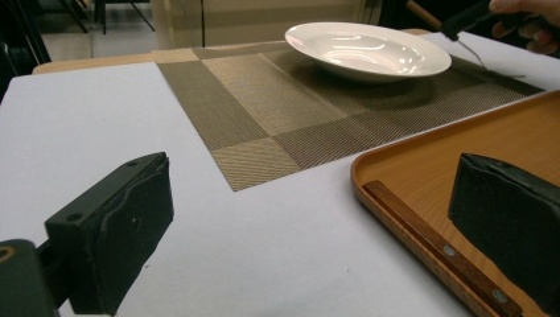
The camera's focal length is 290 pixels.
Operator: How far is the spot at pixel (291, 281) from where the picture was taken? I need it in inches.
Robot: 5.9 in or so.
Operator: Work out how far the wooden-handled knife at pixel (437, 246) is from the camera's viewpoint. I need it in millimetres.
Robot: I'd say 155 mm.
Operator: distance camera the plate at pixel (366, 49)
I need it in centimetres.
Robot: The camera is 43.6 cm from the plate at pixel (366, 49).
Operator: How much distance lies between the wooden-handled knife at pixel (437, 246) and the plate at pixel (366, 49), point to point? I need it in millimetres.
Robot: About 357 mm.
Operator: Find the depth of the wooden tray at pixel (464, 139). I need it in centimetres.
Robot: It's about 26.6 cm away.
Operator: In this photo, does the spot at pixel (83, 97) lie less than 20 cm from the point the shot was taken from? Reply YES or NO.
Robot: NO
